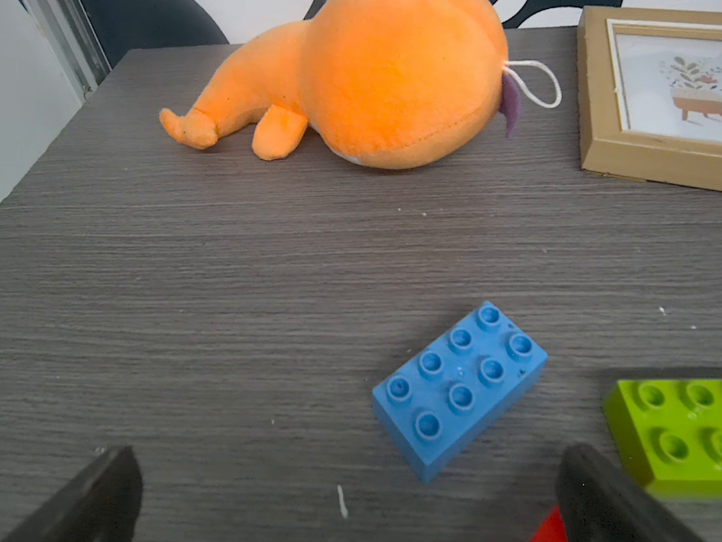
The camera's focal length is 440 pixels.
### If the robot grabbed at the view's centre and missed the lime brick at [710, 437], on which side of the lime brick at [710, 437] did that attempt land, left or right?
Left.

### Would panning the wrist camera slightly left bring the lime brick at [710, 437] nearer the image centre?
No.

